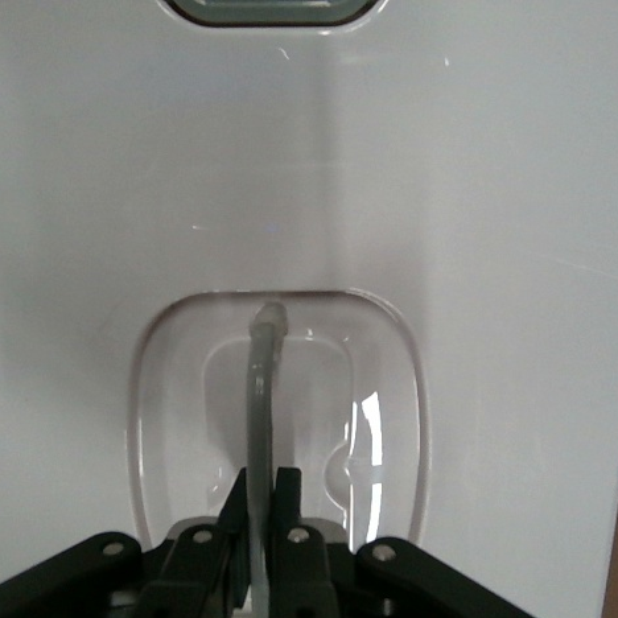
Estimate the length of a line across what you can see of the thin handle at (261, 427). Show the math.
Actual size ≈ 8.2 cm
Endpoints: (251, 597), (270, 302)
Size in the image = sqrt((270 - 251)^2 + (597 - 302)^2) = 296 px
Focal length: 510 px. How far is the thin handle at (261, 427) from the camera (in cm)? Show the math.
Distance = focal length * actual size / size in the image = 510 * 8.2 / 296 = 14.1 cm
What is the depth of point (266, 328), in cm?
15.5
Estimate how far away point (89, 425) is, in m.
0.170
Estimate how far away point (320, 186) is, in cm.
14.9
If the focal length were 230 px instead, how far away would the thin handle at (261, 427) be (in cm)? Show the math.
Distance = focal length * actual size / size in the image = 230 * 8.2 / 296 = 6.4 cm
